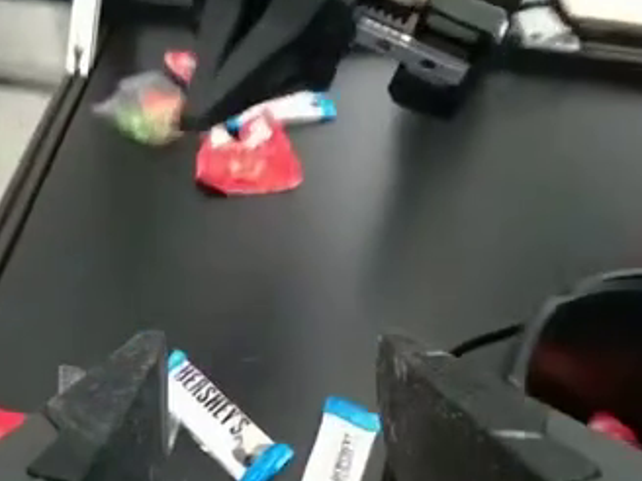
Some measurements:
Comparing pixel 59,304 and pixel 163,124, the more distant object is pixel 163,124.
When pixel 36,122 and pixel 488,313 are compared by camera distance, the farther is pixel 36,122.
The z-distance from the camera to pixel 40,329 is 37 cm.
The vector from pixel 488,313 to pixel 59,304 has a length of 28 cm.
